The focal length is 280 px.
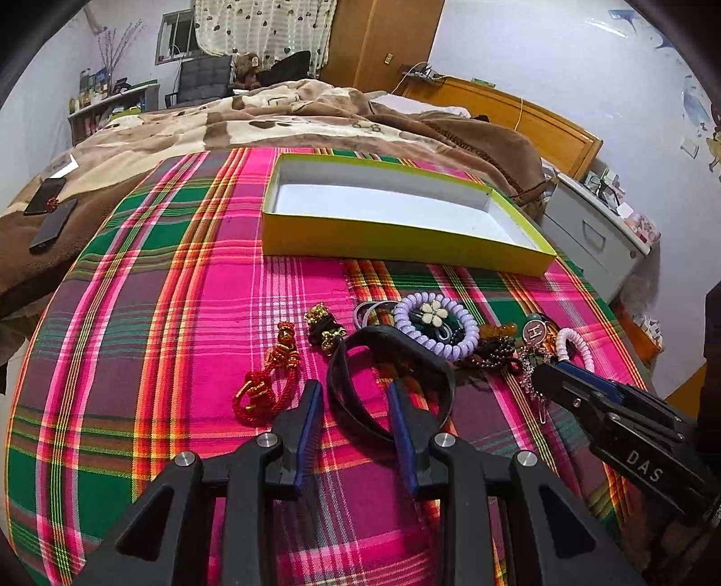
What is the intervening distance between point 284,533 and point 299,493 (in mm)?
44

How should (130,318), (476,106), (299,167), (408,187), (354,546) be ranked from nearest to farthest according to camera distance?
(354,546), (130,318), (299,167), (408,187), (476,106)

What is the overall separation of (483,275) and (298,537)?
234 mm

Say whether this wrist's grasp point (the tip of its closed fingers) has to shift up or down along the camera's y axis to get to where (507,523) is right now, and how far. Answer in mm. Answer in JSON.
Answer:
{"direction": "down", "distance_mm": 24}

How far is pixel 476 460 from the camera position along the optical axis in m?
0.066

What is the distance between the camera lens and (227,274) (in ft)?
0.553

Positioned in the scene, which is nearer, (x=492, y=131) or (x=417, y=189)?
(x=417, y=189)

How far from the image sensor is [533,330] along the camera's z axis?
0.179m

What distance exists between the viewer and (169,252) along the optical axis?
17.2 centimetres

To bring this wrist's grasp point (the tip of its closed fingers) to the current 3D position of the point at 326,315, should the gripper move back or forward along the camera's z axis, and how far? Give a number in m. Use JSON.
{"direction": "forward", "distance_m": 0.019}

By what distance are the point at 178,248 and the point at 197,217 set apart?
48 millimetres

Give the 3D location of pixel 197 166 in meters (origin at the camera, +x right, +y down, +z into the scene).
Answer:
(-0.216, -0.202, 0.289)

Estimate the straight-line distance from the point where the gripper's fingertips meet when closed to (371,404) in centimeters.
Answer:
1.1

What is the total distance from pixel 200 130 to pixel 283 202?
61.5 cm

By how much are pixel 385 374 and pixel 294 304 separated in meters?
0.068

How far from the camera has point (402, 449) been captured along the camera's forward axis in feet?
0.274

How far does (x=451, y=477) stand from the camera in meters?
0.062

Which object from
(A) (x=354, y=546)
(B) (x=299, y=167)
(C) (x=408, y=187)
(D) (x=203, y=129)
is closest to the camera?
(A) (x=354, y=546)

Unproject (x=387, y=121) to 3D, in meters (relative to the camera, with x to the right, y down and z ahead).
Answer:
(0.125, -0.813, 0.953)

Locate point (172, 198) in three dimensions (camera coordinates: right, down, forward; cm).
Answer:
(-19.4, -12.2, 22.4)

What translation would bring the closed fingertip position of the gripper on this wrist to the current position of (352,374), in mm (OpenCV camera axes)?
(-2, -4, 10)

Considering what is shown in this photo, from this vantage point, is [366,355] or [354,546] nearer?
[354,546]

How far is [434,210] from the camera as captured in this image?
0.962 feet

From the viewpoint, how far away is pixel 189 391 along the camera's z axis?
0.114 metres

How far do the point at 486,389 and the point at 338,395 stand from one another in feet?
0.298

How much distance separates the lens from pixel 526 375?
0.529 ft

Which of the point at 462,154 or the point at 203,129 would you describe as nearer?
the point at 203,129
